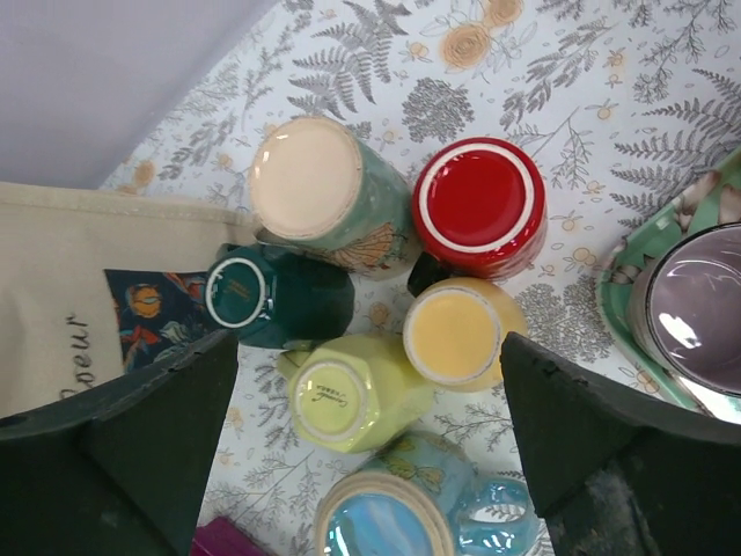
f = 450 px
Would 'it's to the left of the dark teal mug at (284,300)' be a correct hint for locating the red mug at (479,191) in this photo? no
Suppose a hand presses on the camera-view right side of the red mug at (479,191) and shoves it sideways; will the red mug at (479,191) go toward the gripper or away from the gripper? toward the gripper
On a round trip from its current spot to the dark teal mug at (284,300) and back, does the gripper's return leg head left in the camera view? no
